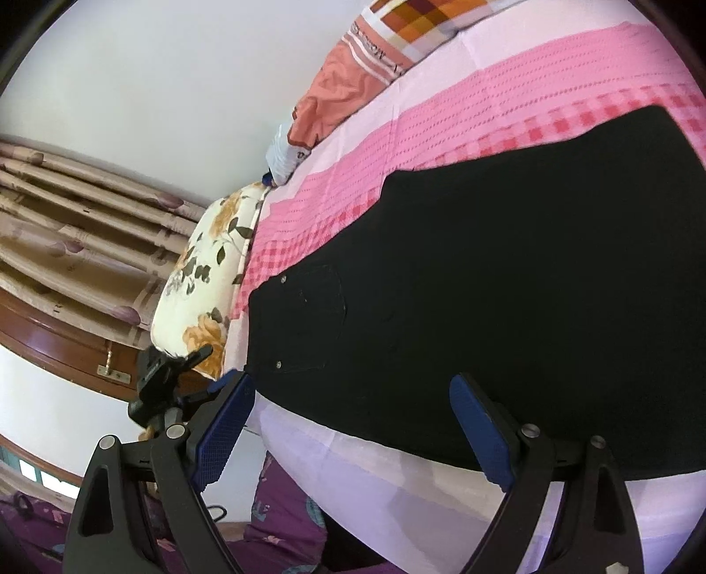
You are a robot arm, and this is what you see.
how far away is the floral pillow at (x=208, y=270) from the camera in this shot 72.2 cm
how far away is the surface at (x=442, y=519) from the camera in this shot 11.8 cm
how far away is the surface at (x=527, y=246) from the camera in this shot 13.1 cm
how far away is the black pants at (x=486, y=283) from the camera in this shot 15.1 cm
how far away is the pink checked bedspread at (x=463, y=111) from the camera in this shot 21.9 cm
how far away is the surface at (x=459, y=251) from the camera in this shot 17.2 cm
